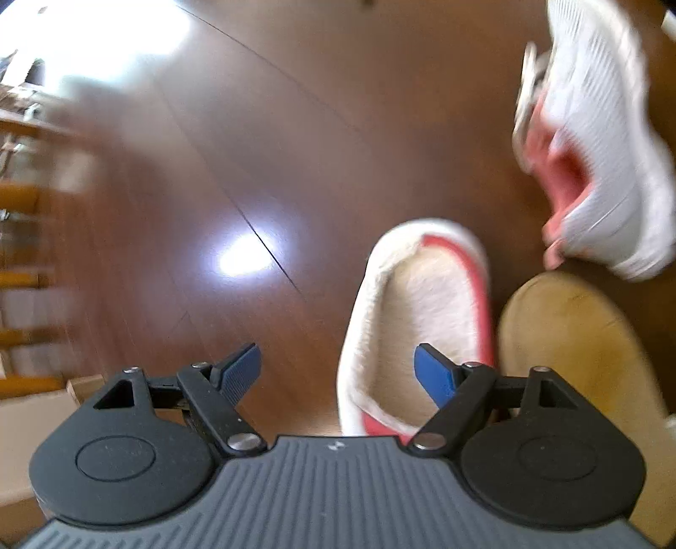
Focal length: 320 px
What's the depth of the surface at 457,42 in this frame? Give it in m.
~0.205m
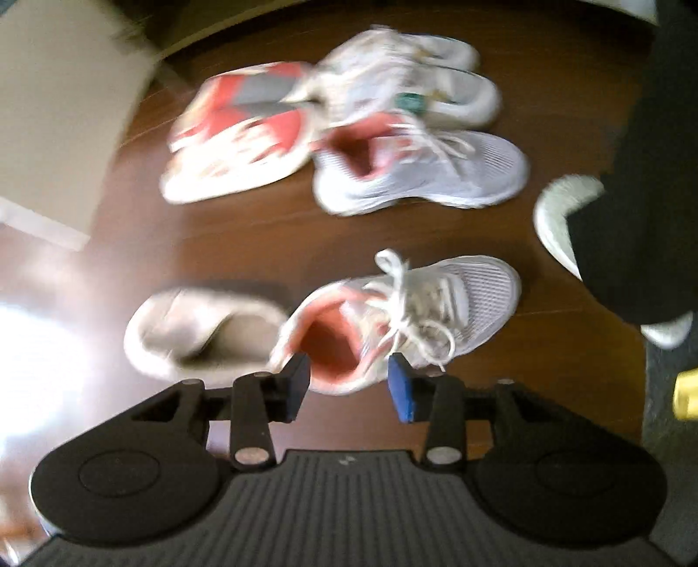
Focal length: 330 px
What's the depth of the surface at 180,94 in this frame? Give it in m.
~0.568m
